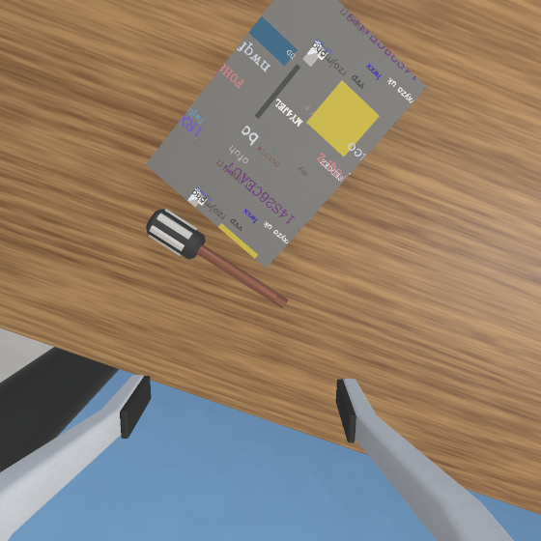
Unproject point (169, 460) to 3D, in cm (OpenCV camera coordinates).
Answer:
(-16.6, 31.2, 65.3)

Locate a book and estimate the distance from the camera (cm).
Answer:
[285, 123], 28.8 cm

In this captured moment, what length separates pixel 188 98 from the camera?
1.011 feet

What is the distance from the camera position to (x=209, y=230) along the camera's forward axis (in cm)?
32.7

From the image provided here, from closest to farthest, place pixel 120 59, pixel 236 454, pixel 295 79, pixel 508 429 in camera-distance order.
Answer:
pixel 295 79 < pixel 120 59 < pixel 508 429 < pixel 236 454

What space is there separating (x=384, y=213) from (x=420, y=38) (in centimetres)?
13.1

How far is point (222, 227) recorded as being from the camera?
0.995 ft

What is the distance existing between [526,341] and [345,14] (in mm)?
297

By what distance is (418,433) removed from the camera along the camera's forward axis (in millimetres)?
356

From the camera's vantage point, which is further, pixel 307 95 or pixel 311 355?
pixel 311 355

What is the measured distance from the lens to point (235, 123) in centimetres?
28.9

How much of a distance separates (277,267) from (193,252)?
7.1cm

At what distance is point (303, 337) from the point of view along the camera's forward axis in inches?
13.47

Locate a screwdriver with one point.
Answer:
(192, 244)

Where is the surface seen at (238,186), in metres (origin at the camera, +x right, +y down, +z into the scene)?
(-0.024, -0.063, 0.297)

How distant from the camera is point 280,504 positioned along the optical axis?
0.65m

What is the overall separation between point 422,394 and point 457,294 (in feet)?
0.31

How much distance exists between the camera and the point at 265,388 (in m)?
0.35
